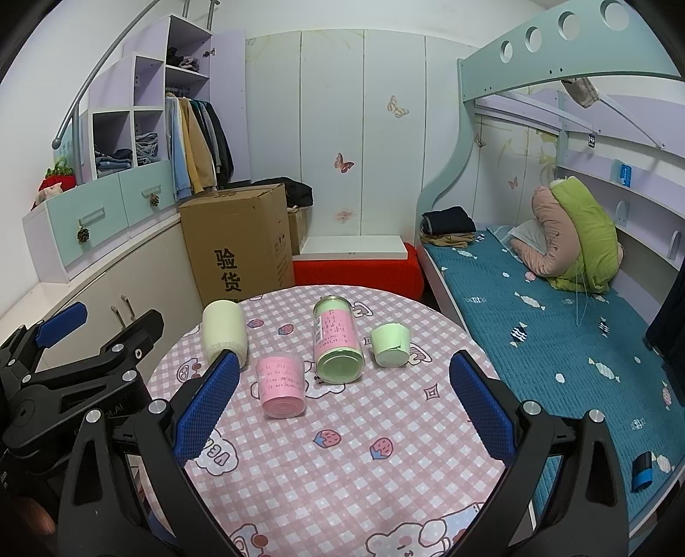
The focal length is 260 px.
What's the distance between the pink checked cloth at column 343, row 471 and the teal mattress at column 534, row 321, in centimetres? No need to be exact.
About 98 centimetres apart.

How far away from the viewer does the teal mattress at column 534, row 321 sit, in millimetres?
I'd say 844 millimetres.

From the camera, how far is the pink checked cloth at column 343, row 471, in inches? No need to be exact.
9 inches, roughly.

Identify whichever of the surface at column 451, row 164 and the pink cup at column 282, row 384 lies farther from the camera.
The surface at column 451, row 164 is the farther one.

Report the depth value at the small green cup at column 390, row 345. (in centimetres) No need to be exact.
That's 35 centimetres.

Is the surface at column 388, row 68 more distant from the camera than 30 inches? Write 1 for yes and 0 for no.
1

